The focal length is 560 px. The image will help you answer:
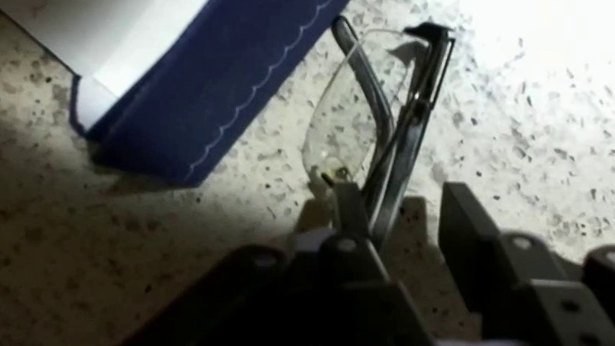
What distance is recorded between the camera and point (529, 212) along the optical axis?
0.194 metres

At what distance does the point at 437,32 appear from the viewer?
18.9 centimetres

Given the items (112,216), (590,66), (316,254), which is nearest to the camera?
(316,254)

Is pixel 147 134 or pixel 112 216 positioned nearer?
pixel 147 134

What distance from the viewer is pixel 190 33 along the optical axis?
0.142 m

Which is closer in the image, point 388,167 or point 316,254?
point 316,254

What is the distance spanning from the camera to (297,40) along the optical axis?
18.2 cm

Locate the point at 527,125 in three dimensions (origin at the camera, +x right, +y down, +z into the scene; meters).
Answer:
(0.074, -0.016, 0.191)

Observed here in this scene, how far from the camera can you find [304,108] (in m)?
0.198

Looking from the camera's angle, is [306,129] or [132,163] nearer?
[132,163]

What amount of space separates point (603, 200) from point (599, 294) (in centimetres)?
8.3

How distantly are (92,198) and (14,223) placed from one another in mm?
33

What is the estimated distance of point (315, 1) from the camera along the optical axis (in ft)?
0.569

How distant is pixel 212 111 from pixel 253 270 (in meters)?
0.072

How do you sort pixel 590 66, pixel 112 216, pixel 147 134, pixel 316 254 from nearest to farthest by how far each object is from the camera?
pixel 316 254 < pixel 147 134 < pixel 590 66 < pixel 112 216

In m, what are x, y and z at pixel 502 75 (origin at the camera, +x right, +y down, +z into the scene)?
(0.066, -0.033, 0.190)

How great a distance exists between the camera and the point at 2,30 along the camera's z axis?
0.678 feet

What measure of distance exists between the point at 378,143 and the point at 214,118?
0.057 m

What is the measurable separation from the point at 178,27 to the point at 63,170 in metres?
0.069

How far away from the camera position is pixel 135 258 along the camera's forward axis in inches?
8.24

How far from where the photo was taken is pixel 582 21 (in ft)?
0.611

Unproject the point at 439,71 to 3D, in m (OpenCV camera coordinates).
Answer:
(0.045, -0.035, 0.190)

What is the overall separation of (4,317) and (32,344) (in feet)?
0.049
